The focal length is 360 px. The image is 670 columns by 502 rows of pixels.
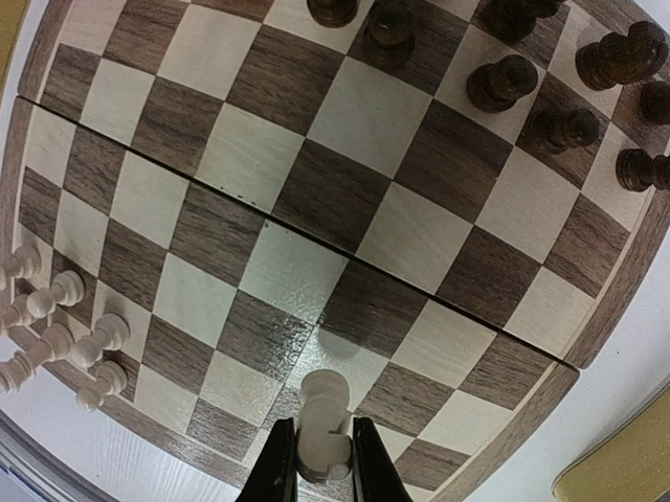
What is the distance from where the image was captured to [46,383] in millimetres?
194

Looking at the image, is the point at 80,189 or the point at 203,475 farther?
the point at 203,475

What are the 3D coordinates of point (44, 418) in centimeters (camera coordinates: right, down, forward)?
(-23.2, 13.7, 20.9)

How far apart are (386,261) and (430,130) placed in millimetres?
45

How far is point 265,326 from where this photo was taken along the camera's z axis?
130mm

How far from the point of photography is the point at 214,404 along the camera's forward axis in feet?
0.47

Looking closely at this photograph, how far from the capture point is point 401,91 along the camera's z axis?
0.10m

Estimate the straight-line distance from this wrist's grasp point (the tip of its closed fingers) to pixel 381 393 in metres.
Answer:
0.04

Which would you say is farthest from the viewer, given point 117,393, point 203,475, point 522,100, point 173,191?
point 203,475

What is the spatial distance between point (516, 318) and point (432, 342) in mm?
33

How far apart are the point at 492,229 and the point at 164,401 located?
0.515 ft

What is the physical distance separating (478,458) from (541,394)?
42 millimetres

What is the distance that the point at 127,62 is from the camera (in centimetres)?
10.9

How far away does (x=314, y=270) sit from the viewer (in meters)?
0.12

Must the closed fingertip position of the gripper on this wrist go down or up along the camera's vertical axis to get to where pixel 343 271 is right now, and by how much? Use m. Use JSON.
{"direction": "up", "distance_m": 0.045}

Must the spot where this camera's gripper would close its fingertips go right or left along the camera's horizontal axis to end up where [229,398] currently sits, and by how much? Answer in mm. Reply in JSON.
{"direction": "left", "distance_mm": 41}

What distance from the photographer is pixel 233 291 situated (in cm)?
12.7

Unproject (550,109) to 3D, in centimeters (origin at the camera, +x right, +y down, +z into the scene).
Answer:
(7.0, -4.5, 9.2)

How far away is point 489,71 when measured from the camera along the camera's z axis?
0.278ft

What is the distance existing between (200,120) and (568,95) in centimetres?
12.7

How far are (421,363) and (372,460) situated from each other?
62 mm

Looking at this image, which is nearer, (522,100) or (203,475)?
(522,100)

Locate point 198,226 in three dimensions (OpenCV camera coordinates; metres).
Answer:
(-0.046, -0.009, 0.122)

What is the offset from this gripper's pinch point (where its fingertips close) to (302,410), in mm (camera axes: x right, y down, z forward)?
(-7, -4, 8)

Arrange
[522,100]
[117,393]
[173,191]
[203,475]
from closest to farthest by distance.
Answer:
[522,100], [173,191], [117,393], [203,475]

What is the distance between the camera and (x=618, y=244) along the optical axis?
4.15 inches

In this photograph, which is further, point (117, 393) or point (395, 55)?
point (117, 393)
